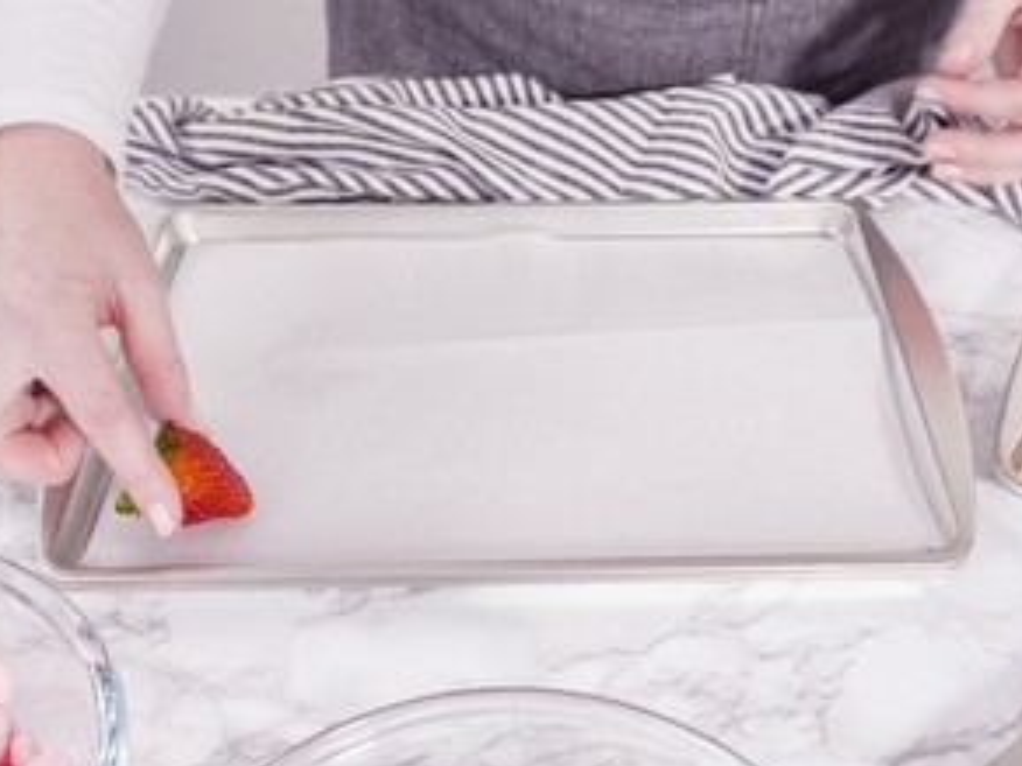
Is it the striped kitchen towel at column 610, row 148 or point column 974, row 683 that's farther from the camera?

the striped kitchen towel at column 610, row 148

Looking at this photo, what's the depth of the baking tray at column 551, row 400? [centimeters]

97.3 cm

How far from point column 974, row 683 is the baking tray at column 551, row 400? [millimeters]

220 mm

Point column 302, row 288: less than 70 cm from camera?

no

